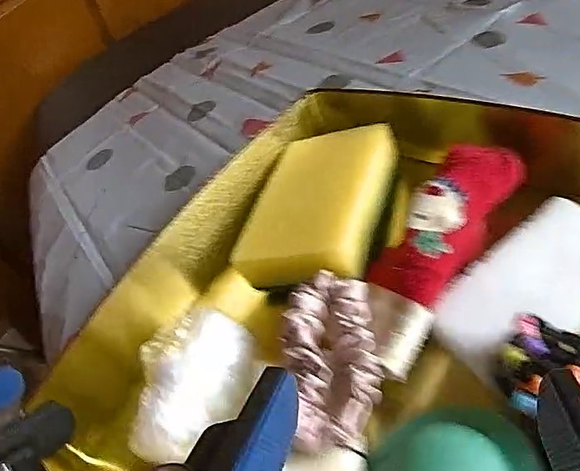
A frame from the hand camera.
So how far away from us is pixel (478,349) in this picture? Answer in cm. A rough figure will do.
20 cm.
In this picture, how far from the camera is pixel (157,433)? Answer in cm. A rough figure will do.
That's 21 cm.
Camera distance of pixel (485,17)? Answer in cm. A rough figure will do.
It's about 44 cm away.
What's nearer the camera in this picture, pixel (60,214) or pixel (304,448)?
That's pixel (304,448).
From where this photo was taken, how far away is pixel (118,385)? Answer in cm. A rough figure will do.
Roughly 27 cm from the viewpoint.
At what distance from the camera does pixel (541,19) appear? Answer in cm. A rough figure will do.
Roughly 40 cm.
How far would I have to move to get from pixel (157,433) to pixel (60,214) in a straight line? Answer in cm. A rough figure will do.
Straight line: 30 cm.
